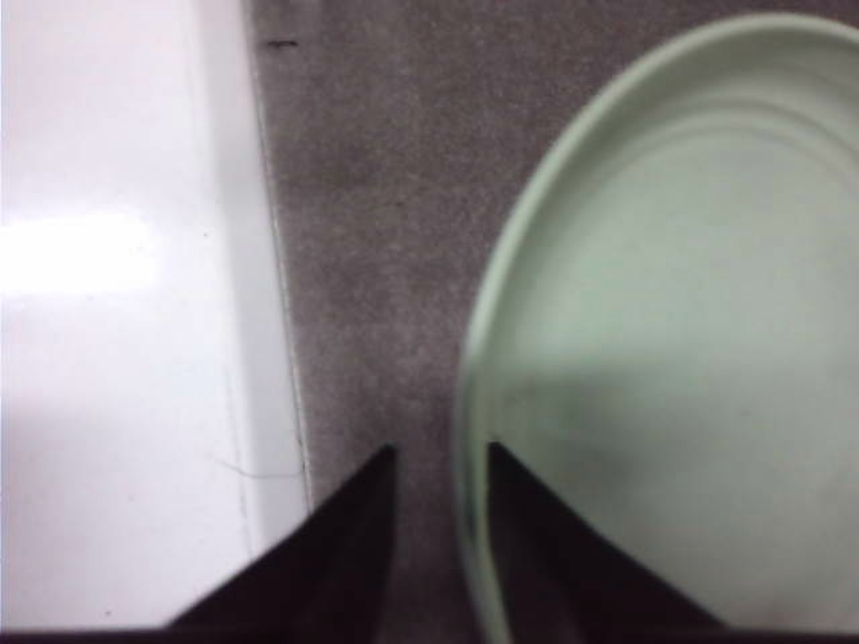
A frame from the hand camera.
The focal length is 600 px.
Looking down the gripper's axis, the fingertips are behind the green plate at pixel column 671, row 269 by 80mm.
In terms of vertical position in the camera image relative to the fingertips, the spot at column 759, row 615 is further down.
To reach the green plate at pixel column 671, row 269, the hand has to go right.
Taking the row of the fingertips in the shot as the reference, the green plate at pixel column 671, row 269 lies above it.
